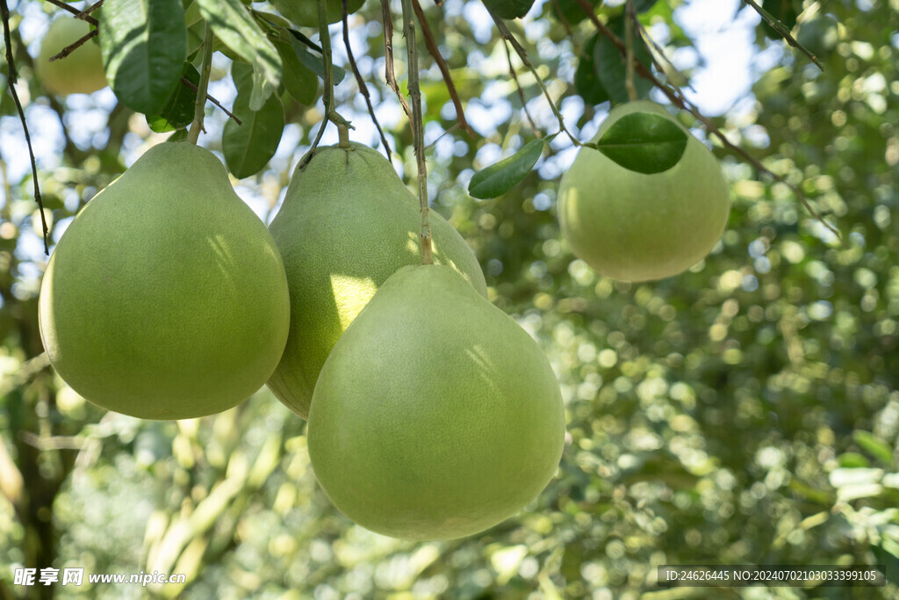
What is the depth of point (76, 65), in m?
1.813
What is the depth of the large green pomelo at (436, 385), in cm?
59.8
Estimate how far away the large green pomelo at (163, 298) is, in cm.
63.9
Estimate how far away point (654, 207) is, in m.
1.260
